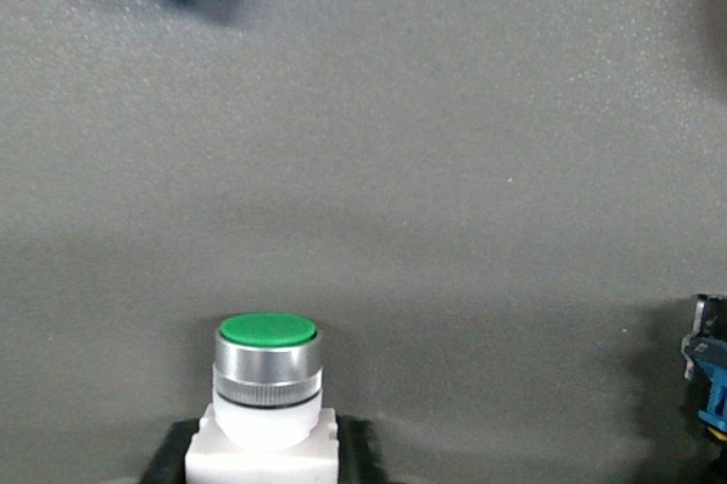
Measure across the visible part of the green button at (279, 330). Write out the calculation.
True size ≈ 2.4 cm
Edges: (220, 330), (316, 330)
Apparent size = 316 - 220 = 96 px
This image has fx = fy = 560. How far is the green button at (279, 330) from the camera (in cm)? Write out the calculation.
Depth = focal length · true size / apparent size = 560 · 2.4 / 96 = 14.0 cm
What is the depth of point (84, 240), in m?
0.151
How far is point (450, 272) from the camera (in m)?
0.152
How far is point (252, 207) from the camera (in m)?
0.149
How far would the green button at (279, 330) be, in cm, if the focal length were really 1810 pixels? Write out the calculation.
Depth = focal length · true size / apparent size = 1810 · 2.4 / 96 = 45.2 cm
